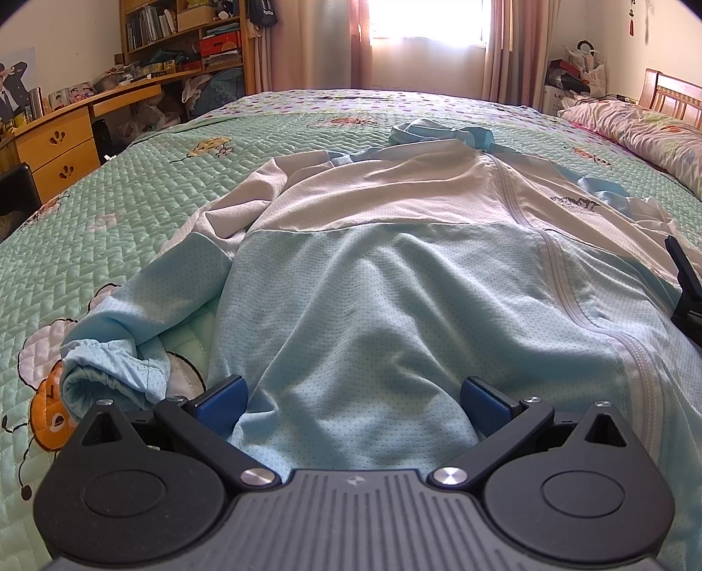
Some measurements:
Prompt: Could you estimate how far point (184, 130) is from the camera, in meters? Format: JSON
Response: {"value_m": 0.687}

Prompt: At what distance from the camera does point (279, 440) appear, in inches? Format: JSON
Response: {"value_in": 4.8}

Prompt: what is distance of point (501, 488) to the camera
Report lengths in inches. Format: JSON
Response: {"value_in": 2.1}

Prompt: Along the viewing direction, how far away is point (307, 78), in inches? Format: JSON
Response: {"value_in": 69.6}

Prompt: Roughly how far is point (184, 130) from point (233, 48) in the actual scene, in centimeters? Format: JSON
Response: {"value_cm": 139.6}

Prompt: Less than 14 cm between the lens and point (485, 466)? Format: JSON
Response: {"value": true}

